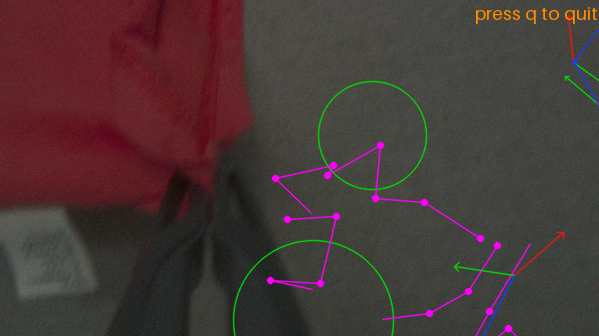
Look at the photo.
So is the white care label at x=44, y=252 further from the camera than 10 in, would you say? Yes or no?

no

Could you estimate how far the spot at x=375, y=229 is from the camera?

approximately 6.2 in

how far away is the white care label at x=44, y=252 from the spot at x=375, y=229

approximately 4.4 in

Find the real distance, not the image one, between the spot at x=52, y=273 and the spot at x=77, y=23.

approximately 5.4 in

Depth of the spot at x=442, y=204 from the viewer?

approximately 6.3 in

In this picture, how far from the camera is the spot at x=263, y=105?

approximately 7.0 in

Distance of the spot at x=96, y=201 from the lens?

approximately 5.7 in

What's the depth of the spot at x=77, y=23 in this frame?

approximately 8.0 in

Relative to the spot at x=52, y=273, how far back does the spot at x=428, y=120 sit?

approximately 1.6 in

